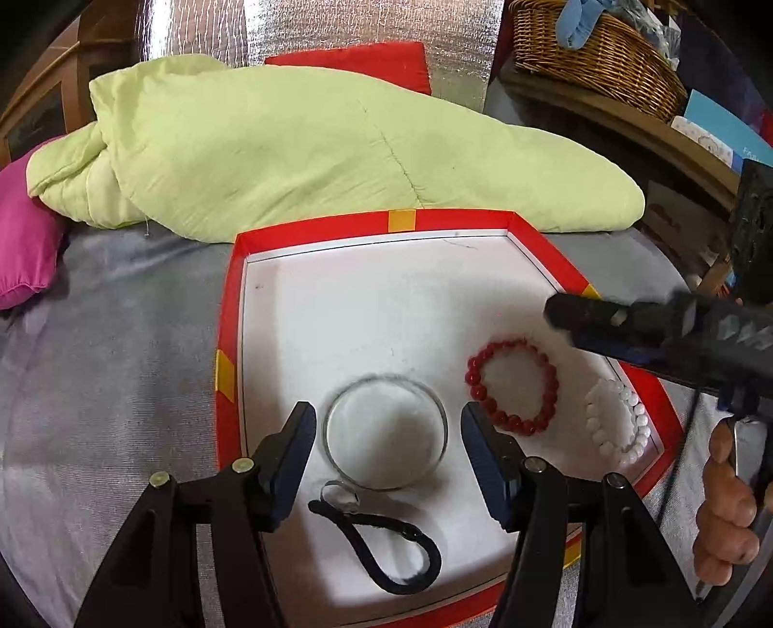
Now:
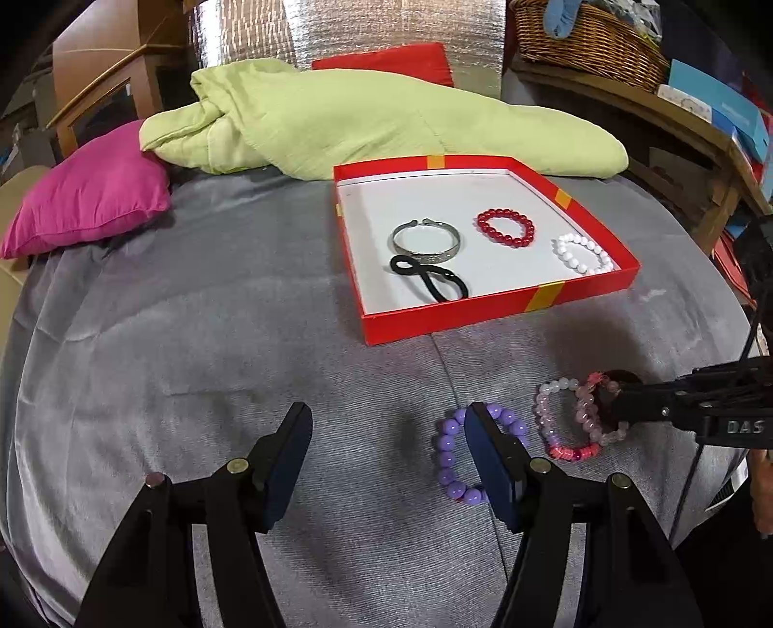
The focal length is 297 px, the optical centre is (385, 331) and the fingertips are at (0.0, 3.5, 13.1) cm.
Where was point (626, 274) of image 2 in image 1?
[667, 456]
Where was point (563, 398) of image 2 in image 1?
out of view
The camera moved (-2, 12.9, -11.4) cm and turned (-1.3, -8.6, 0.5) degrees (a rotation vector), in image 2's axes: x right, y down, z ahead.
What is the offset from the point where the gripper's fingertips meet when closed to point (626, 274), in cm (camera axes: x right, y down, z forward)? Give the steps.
Match in image 1: (667, 456)
Lens distortion: too large to triangulate
Depth: about 20.2 cm
Right of the camera: about 22.1 cm
Down from the camera: about -5.3 cm
From the fingertips = (right, down, depth) - fingertips = (22.1, -5.3, 20.2) - (0.0, 3.5, 13.1) = (22.1, -8.8, 7.1) cm
Between the fingers? no
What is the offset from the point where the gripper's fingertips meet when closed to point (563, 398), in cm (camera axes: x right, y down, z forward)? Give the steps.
Match in image 1: out of view, so can't triangulate
Depth: about 16.4 cm
Right of the camera: about 11.5 cm
Down from the camera: about 4.3 cm
From the fingertips = (right, down, depth) - fingertips = (11.5, 4.3, 16.4) - (0.0, 3.5, 13.1) = (11.5, 0.8, 3.3) cm
Between the fingers? no
